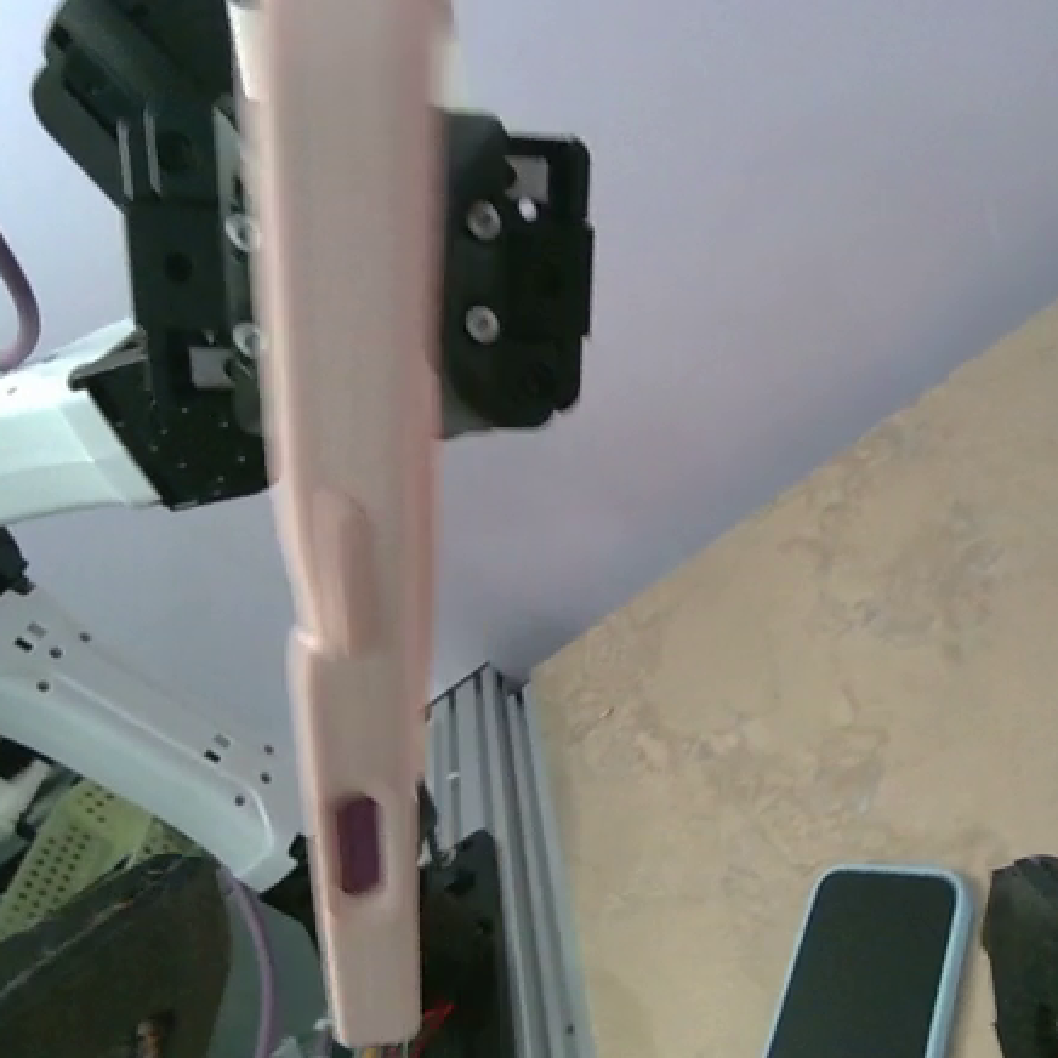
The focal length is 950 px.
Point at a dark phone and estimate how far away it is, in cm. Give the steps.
Pixel: (860, 1032)
Opposite edges: (779, 1004), (946, 1036)
Span in the image = √((946 - 779)² + (1036 - 1004)²) = 170 px
Actual span ≈ 7.5 cm
Distance = focal length · actual span / span in the image = 950 · 7.5 / 170 = 41.9 cm
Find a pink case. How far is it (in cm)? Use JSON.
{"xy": [343, 158], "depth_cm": 6.7}
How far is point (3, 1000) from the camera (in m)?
0.066
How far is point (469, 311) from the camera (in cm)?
20.8
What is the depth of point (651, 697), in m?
0.679
